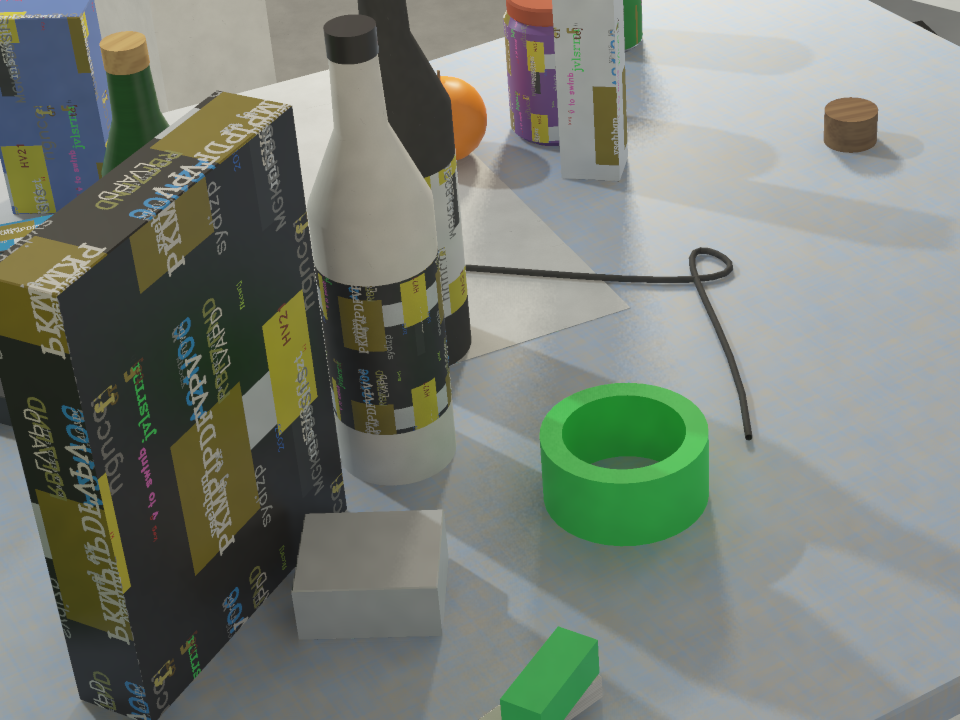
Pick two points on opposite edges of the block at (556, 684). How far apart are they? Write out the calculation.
Actual size ≈ 3.3 cm
Edges: (529, 663), (577, 701)
Size in pixels = √((577 − 529)² + (701 − 663)²) = 61 px
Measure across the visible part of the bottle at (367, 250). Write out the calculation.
Actual size ≈ 7.4 cm
Edges: (313, 257), (436, 242)
Size in pixels = √((436 − 313)² + (257 − 242)²) = 124 px
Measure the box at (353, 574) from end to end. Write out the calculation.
Actual size ≈ 8.7 cm
Edges: (294, 576), (446, 572)
Size in pixels = √((446 − 294)² + (576 − 572)²) = 152 px
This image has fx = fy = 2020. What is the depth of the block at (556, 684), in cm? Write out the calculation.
Distance from the camera = focal length × actual size ÷ size in pixels = 2020 × 3.3 ÷ 61 = 109.3 cm
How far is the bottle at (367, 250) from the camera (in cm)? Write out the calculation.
Distance from the camera = focal length × actual size ÷ size in pixels = 2020 × 7.4 ÷ 124 = 120.5 cm
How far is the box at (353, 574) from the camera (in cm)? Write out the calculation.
Distance from the camera = focal length × actual size ÷ size in pixels = 2020 × 8.7 ÷ 152 = 115.6 cm
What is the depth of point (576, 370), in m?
1.373
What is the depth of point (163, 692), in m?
1.119
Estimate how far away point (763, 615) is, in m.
1.157
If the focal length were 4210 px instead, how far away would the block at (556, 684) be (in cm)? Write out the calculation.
Distance from the camera = focal length × actual size ÷ size in pixels = 4210 × 3.3 ÷ 61 = 227.8 cm
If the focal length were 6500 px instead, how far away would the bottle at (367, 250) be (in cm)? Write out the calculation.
Distance from the camera = focal length × actual size ÷ size in pixels = 6500 × 7.4 ÷ 124 = 387.9 cm
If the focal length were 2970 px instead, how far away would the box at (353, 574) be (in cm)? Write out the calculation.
Distance from the camera = focal length × actual size ÷ size in pixels = 2970 × 8.7 ÷ 152 = 170.0 cm
